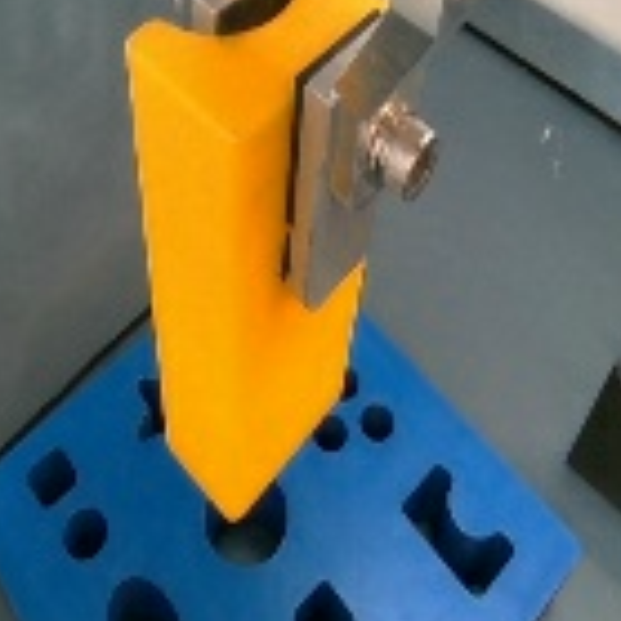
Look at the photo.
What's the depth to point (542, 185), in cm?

Somewhere near 55.4 centimeters.

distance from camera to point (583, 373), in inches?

Close to 18.5 inches.

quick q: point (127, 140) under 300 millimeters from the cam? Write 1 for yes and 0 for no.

0

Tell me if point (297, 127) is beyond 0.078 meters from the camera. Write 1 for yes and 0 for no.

1

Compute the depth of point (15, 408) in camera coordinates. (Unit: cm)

Its depth is about 41.4 centimeters.

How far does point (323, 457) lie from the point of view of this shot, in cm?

Roughly 37.1 centimeters.

